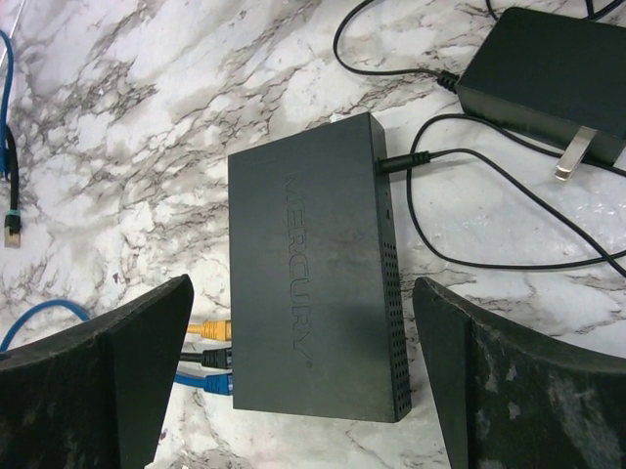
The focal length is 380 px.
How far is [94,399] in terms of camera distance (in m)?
0.084

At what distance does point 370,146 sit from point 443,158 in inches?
1.63

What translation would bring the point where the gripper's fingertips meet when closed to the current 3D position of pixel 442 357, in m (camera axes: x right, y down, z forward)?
(0.043, 0.016, -0.036)

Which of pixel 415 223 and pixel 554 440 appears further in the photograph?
pixel 415 223

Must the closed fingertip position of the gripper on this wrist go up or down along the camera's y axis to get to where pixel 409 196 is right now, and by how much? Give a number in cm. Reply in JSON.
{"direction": "up", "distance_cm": 4.2}

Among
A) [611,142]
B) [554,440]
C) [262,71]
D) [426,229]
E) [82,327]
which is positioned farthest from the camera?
[262,71]

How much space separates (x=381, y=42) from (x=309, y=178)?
0.100 metres

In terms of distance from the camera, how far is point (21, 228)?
432 mm

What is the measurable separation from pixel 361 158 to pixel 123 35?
12.78 inches

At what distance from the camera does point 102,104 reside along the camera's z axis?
38.5cm

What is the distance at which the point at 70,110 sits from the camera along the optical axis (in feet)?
1.358

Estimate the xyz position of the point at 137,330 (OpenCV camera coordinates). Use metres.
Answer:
(-0.049, 0.026, 0.104)

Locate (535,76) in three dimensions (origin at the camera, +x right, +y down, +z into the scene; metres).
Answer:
(0.094, -0.069, 0.163)

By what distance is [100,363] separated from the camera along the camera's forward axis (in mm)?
87

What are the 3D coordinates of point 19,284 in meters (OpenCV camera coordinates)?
(-0.328, 0.053, 0.418)

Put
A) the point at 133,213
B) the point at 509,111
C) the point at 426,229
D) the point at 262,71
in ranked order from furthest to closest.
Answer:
the point at 133,213
the point at 262,71
the point at 426,229
the point at 509,111

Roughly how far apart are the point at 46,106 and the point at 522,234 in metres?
0.512

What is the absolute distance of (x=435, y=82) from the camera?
0.709 ft

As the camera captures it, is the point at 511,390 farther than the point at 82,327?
No

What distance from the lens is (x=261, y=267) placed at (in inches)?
8.95

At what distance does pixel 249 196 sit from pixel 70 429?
0.574ft

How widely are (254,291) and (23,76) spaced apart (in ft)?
1.587

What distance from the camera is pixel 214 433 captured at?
0.259 meters

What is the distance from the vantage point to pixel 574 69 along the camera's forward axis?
0.512 feet

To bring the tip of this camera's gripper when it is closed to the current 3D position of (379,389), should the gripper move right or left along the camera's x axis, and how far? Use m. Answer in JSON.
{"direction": "right", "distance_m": 0.036}

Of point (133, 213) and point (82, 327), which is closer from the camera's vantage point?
point (82, 327)

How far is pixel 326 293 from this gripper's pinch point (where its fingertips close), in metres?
0.057
